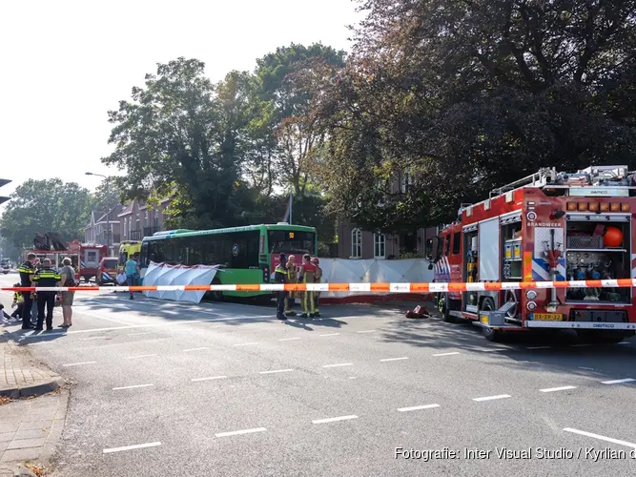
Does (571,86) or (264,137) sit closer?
(571,86)

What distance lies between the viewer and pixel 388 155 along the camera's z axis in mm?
19689

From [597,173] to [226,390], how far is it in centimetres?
721

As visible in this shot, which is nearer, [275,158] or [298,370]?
[298,370]

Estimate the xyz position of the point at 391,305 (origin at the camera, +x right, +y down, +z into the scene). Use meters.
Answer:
(2.69, 2.46, 23.09)

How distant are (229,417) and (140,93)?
38.9m

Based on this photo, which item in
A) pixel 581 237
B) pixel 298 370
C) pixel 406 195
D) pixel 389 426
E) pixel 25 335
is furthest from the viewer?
pixel 406 195

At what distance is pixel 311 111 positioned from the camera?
20.9 metres

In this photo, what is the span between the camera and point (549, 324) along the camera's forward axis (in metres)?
10.2

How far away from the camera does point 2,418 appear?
21.2 feet

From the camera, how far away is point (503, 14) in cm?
1765

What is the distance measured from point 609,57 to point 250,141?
27582 millimetres

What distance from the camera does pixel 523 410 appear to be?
21.1ft

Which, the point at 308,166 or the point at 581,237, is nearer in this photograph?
the point at 581,237

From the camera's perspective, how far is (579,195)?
410 inches

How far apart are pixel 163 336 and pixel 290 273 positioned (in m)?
5.45

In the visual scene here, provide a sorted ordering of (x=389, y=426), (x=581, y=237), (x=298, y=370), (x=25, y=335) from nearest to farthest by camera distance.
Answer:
(x=389, y=426), (x=298, y=370), (x=581, y=237), (x=25, y=335)

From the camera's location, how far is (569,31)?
61.2 feet

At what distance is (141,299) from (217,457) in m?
23.0

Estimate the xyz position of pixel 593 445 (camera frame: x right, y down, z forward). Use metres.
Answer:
(2.30, 1.73, 5.23)

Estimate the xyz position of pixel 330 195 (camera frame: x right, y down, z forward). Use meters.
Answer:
(0.48, -1.69, 24.57)

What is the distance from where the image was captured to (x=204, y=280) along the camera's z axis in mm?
24550

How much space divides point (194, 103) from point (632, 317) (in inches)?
1415
